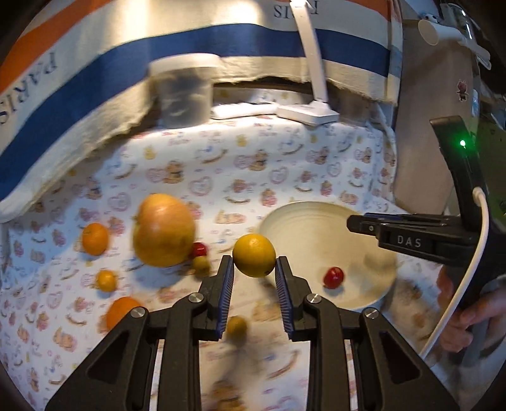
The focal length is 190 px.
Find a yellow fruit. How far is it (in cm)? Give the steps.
Position in the image: (253, 254)
Edge pixels: (254, 233), (254, 277)
Size in pixels = 277 - 233 = 44 px
True size ~ 2.8 cm
Depth = focal length * true size / size in pixels = 190 * 2.8 / 44 = 12.1 cm
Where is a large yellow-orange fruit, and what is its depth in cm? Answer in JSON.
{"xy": [164, 229], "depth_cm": 18.1}
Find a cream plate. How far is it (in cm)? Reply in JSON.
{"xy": [310, 233], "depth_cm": 28.8}
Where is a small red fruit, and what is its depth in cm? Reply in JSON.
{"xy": [334, 277], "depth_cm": 19.4}
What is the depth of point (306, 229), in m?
0.30
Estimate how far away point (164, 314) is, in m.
0.07
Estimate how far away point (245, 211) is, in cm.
32.6
